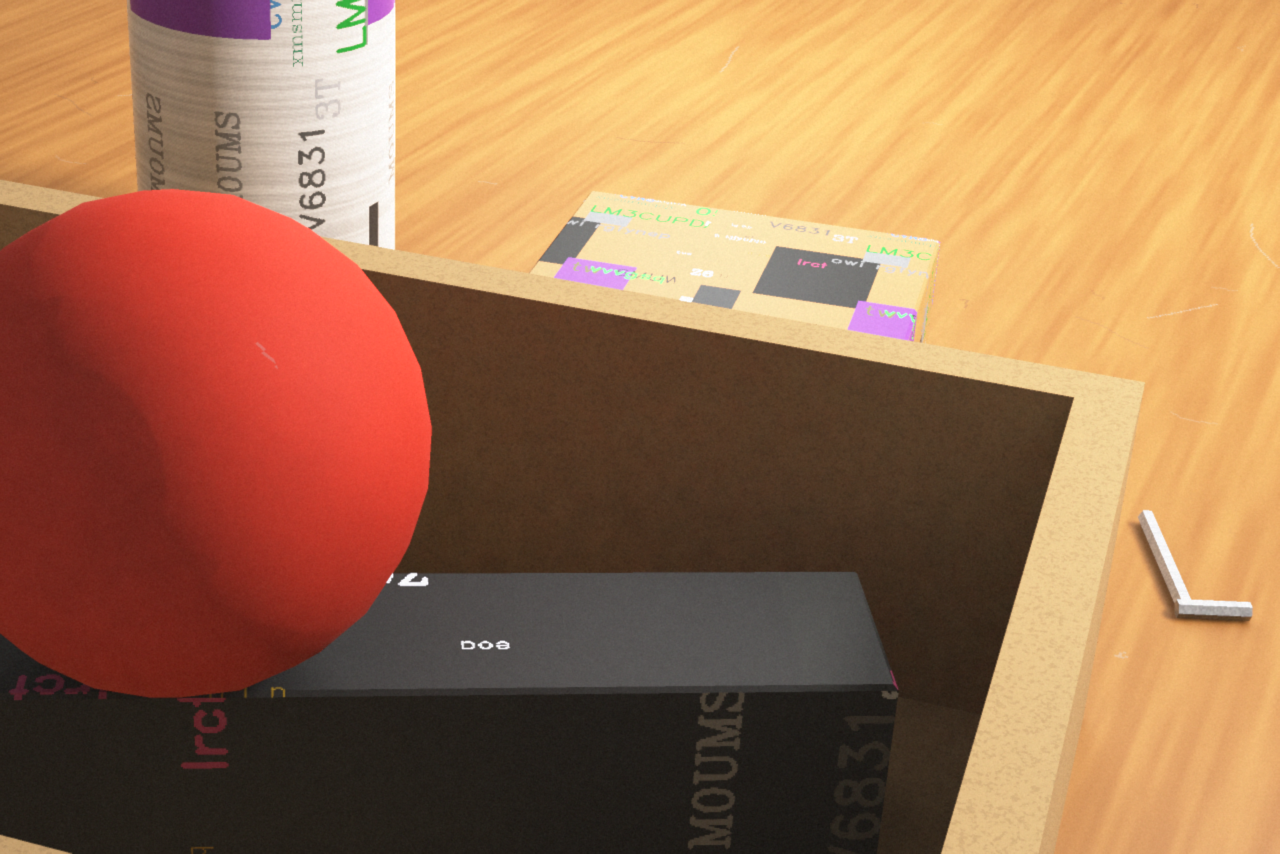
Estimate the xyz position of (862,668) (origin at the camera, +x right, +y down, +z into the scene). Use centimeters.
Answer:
(3.7, 4.0, 35.1)

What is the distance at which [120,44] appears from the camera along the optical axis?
77.1cm

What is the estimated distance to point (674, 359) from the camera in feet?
1.333

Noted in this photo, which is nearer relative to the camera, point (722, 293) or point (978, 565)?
point (978, 565)

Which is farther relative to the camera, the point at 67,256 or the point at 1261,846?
the point at 1261,846

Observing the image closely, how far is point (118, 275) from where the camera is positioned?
0.971 ft

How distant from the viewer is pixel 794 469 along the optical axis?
16.10 inches

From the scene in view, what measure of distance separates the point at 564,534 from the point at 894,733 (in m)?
0.077

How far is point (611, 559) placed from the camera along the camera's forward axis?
0.431 meters

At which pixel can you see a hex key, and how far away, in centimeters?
[1178,586], 46.7 centimeters

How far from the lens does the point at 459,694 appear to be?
0.339m

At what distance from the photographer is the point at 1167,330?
59.7 centimetres

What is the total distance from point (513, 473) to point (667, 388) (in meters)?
0.040

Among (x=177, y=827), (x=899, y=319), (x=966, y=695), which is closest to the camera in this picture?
(x=177, y=827)

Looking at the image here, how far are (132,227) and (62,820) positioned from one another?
0.336 feet

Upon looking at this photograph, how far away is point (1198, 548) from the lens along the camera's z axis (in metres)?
0.489

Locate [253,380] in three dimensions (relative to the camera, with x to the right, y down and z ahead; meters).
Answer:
(-0.053, -0.006, 0.293)

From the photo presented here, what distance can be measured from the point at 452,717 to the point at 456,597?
2.8cm
